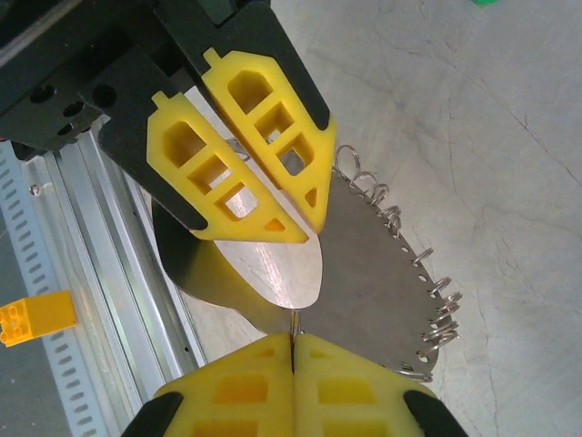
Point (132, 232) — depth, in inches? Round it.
~12 inches
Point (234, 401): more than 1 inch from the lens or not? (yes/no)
Yes
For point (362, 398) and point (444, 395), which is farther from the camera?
Point (444, 395)
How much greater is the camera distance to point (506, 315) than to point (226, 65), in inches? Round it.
~4 inches
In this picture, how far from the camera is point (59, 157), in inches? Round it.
~13 inches
